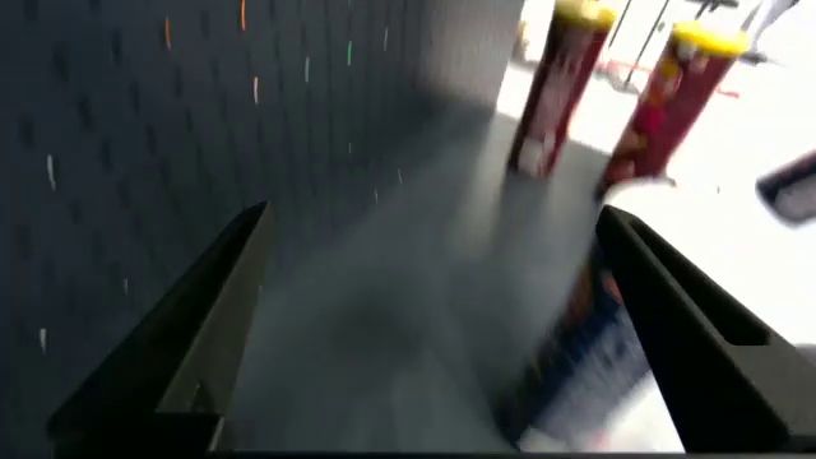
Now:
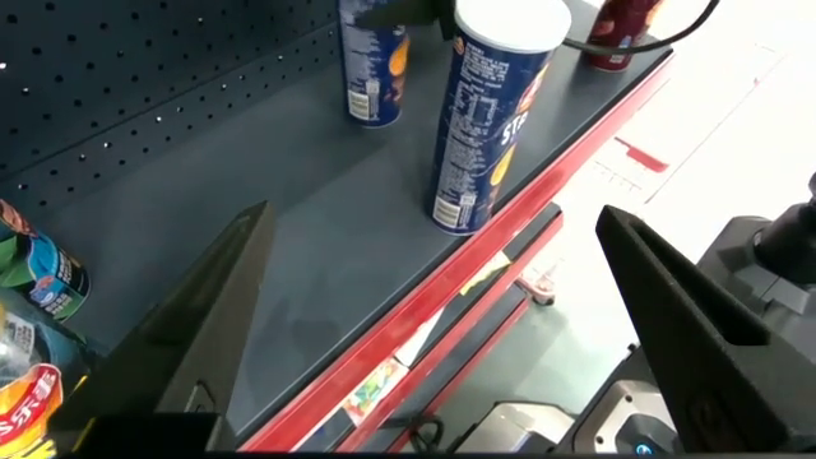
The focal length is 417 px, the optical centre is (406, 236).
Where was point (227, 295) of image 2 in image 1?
on the gripper
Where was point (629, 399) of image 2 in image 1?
out of view
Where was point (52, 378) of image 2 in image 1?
out of view
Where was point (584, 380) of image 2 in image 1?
out of view
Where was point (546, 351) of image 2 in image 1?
out of view
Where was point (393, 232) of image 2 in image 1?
out of view
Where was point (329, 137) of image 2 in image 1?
[349, 339]
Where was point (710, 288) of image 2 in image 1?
on the gripper
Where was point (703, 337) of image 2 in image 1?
on the gripper
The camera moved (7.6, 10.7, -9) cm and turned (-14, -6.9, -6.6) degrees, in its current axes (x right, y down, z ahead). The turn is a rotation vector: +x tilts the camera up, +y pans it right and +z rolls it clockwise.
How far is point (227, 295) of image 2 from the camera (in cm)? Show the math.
Same point in image 1: it moves with the camera, so can't triangulate
Estimated depth ≈ 8.8 cm
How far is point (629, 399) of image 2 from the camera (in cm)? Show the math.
Same point in image 1: out of view, so can't triangulate
Estimated depth ≈ 45.1 cm
